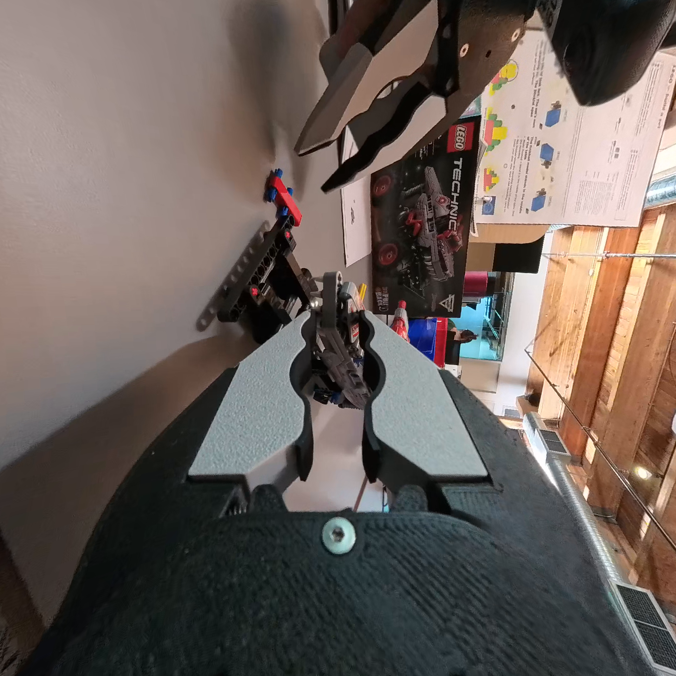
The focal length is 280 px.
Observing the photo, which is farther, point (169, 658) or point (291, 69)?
point (291, 69)

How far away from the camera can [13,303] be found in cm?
7.9

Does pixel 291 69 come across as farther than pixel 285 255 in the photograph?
Yes

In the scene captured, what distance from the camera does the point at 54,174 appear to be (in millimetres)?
85

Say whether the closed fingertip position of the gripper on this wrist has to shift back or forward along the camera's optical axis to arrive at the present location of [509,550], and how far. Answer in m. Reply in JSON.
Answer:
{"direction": "back", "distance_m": 0.104}

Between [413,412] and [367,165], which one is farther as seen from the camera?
[367,165]

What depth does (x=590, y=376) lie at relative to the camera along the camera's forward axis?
16.040ft

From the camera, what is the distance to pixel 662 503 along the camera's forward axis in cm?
294.2

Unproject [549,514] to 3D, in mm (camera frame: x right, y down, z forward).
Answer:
(42, 35, 56)

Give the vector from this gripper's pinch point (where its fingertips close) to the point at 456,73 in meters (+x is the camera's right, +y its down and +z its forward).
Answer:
(0.076, -0.156, 0.030)

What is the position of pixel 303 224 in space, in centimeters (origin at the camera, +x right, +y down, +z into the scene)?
(-2.8, -9.3, 23.4)

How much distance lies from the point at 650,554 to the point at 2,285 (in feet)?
16.87

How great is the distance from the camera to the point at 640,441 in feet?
12.57

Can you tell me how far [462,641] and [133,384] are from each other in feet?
0.41

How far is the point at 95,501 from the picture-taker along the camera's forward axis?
0.336 ft

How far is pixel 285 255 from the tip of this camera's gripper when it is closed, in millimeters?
53

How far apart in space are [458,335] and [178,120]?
382.8 centimetres

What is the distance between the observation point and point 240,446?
0.227 ft

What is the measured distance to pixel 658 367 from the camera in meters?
3.56

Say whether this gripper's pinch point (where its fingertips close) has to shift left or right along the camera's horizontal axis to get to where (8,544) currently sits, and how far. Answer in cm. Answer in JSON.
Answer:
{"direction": "left", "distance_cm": 9.5}

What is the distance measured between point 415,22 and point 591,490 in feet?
19.96

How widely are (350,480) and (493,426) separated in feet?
1.33

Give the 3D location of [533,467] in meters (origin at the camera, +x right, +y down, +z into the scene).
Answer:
(0.045, 0.030, 0.065)

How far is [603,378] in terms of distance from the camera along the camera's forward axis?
15.794 ft

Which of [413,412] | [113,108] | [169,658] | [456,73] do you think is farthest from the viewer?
[456,73]

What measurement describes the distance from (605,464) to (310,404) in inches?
225.38

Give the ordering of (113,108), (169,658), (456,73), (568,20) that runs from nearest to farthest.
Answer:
(169,658)
(113,108)
(568,20)
(456,73)
